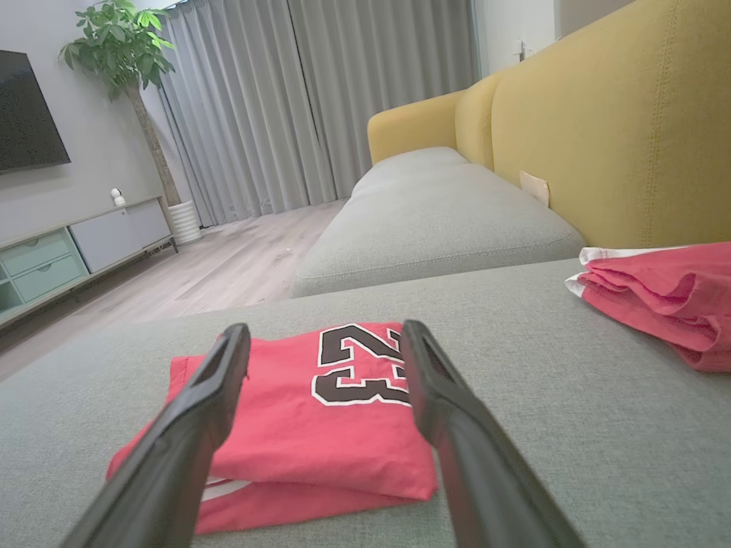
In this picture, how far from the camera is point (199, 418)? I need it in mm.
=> Its depth is about 71 millimetres.
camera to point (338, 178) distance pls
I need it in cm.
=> Estimated at 392.3 centimetres.
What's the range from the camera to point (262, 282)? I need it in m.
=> The depth is 1.867 metres.
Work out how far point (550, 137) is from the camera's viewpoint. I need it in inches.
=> It's roughly 35.1 inches from the lens.
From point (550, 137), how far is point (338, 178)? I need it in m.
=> Around 3.182 metres.
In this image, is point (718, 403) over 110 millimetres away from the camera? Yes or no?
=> Yes.
